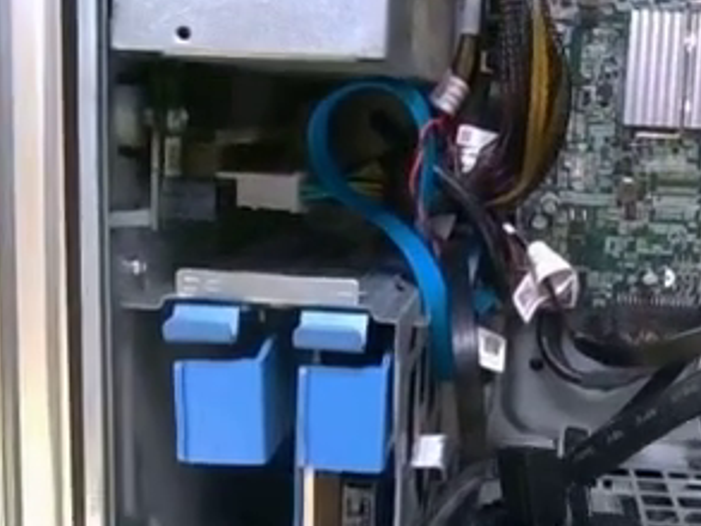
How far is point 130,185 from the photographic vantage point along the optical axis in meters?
0.23

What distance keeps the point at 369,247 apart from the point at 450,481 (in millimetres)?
73

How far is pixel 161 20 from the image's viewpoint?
0.21 metres

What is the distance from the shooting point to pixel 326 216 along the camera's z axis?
29.3 centimetres

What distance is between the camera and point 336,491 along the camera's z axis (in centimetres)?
23.9

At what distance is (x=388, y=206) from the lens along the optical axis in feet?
0.92

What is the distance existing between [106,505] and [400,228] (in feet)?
0.35

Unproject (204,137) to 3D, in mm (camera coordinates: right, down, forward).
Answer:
(-38, -34, 260)

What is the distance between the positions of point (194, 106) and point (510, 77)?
0.292 feet

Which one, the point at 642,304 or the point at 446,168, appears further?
the point at 642,304

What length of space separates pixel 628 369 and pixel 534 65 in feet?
0.43

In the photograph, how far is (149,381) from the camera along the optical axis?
256mm

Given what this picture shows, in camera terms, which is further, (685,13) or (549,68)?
(685,13)

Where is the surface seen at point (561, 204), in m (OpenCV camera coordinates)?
(0.078, -0.022, 0.344)

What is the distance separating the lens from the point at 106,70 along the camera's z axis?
220mm

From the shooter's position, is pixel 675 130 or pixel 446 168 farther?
pixel 675 130

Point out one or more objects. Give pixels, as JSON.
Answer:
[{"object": "black disk wire", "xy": [539, 512]}]

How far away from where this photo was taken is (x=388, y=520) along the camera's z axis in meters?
0.24
